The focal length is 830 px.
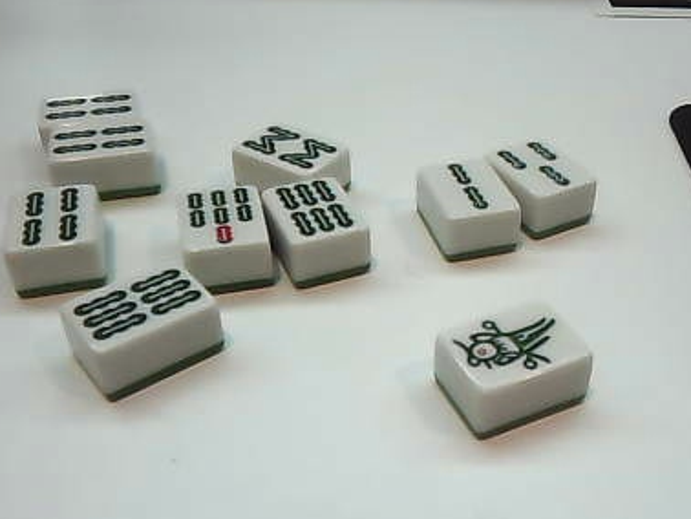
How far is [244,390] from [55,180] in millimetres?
149

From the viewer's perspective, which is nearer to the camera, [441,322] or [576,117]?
[441,322]

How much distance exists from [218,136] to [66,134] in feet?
0.24

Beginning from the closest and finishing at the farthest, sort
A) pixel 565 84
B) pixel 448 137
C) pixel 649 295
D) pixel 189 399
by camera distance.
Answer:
1. pixel 189 399
2. pixel 649 295
3. pixel 448 137
4. pixel 565 84

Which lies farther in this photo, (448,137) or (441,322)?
(448,137)

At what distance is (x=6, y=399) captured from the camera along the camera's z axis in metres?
0.29

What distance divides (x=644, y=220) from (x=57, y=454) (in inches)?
9.96

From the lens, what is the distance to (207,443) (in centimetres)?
26.7

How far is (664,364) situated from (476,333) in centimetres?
7.3

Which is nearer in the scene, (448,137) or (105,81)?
(448,137)

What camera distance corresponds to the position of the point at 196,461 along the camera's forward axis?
26.1 cm

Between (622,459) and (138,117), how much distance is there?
0.880ft

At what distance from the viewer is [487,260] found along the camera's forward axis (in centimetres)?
34.0

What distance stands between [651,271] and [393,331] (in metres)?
0.11

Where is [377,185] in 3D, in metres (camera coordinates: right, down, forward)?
(0.015, -0.035, 0.391)

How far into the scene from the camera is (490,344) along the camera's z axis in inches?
10.47

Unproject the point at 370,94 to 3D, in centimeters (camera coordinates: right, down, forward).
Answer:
(1.4, -9.3, 46.8)

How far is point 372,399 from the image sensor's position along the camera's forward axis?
0.28m

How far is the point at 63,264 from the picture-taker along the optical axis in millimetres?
323

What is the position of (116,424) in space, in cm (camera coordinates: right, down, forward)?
(-7.3, 5.3, 27.5)

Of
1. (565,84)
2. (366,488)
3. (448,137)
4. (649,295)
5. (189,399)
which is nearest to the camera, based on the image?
(366,488)

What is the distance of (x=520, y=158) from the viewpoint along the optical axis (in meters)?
0.36

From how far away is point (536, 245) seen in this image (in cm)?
34.7
